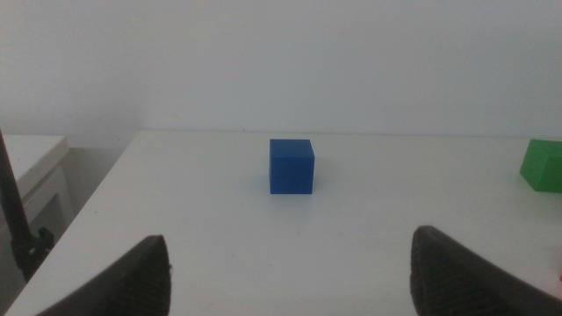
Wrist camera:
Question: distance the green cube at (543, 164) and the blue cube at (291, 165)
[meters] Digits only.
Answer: 0.312

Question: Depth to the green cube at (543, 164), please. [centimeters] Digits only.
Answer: 49.4

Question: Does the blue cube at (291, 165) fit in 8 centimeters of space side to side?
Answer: Yes.

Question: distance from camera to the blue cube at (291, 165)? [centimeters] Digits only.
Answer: 46.9

